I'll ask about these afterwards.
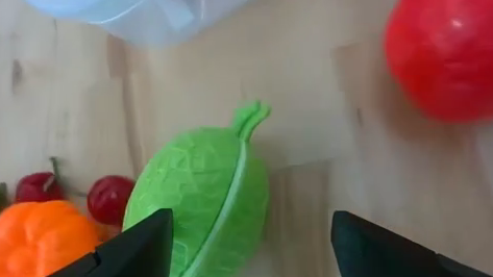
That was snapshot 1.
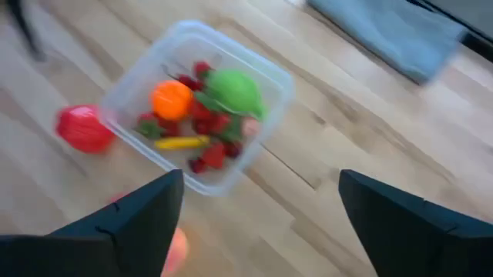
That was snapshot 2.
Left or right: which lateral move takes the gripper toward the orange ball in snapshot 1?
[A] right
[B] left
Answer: B
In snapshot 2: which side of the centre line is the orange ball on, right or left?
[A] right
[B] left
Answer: B
